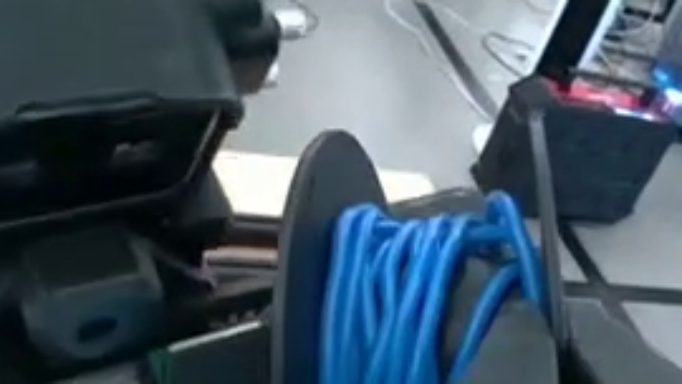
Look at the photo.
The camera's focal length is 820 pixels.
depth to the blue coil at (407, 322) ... 4.5 in
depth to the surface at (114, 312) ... 6.4 in
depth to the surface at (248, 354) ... 6.5 in
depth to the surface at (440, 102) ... 112.6 in
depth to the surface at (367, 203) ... 5.2 in
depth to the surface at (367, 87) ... 109.6 in
